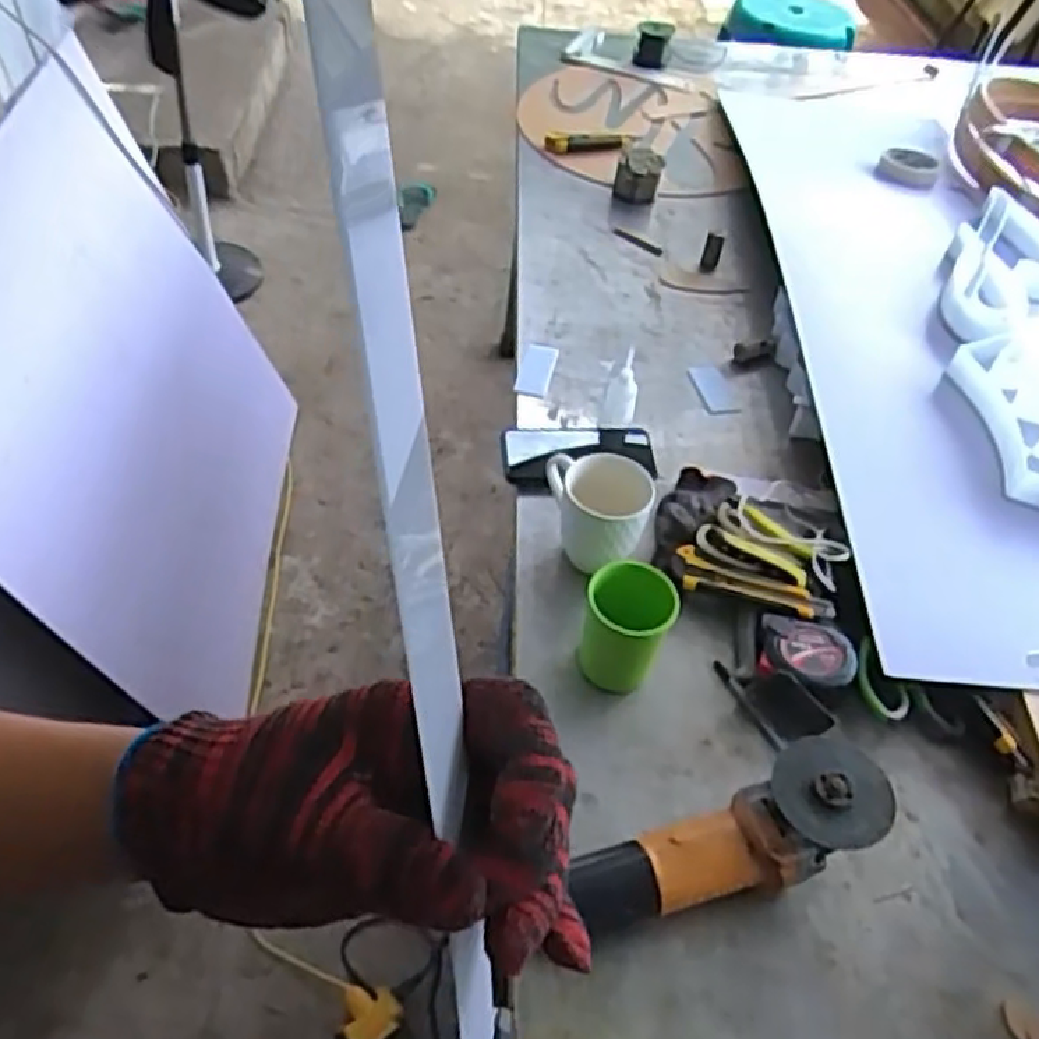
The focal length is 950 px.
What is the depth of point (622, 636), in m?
0.80
